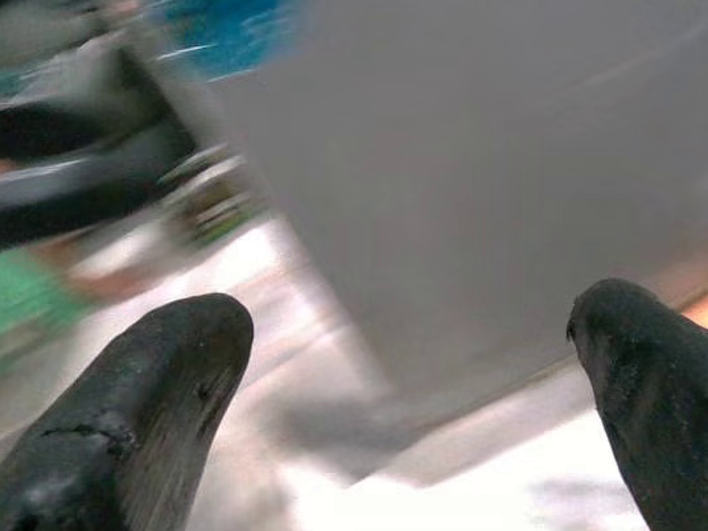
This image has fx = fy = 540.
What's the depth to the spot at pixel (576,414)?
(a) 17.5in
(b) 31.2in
b
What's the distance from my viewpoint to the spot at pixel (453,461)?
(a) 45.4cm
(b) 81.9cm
b
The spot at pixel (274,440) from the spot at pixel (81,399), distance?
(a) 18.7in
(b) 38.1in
b
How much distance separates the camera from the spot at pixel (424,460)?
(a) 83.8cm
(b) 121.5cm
a
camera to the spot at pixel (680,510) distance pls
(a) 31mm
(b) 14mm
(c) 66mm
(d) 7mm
c
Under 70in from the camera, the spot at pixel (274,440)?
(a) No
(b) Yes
b
